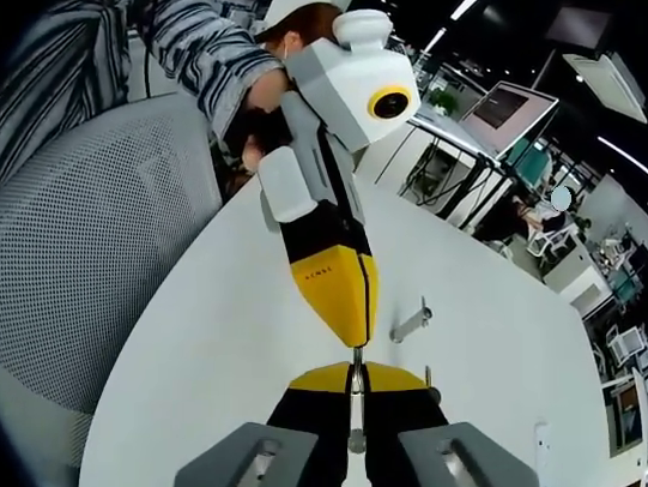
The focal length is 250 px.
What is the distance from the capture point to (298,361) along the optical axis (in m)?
0.222

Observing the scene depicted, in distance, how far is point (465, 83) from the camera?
11.185ft

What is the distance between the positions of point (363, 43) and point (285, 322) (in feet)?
0.801

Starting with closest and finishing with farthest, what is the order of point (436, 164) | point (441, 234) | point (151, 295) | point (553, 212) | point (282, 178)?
1. point (282, 178)
2. point (151, 295)
3. point (441, 234)
4. point (553, 212)
5. point (436, 164)

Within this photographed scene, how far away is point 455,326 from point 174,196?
1.340 ft

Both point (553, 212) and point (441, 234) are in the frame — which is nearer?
point (441, 234)

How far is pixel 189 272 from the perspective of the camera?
0.794 ft

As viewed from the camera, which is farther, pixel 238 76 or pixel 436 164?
pixel 436 164

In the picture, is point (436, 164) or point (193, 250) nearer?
point (193, 250)

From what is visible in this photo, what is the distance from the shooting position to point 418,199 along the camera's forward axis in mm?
2271

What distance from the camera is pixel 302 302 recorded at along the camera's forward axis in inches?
10.57

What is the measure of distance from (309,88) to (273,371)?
8.63 inches

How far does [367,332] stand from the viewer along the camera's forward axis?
0.110m

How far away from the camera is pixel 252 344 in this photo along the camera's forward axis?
0.713 feet

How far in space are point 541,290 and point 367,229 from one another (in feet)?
1.987

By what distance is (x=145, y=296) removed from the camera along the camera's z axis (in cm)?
22.3

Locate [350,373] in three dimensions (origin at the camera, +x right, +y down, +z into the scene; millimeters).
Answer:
(11, 56, 100)

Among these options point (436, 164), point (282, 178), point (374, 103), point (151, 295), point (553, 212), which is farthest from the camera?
point (436, 164)

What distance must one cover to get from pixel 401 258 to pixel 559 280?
10.917ft

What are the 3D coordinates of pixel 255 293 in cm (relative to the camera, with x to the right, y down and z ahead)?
(-7.2, 5.2, 25.7)

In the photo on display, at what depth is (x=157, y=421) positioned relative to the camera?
13.4 cm

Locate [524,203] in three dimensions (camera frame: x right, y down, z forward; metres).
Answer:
(1.912, -0.411, 1.869)

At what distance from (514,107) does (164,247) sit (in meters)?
0.800
